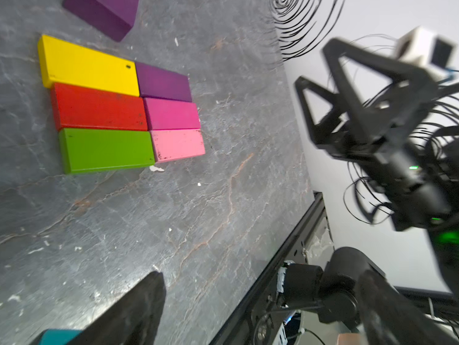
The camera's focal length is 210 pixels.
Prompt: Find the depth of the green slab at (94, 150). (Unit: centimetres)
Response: Looks like 15.4 centimetres.

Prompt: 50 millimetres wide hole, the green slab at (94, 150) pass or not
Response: Yes

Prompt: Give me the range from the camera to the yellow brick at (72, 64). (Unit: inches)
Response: It's roughly 5.9 inches from the lens.

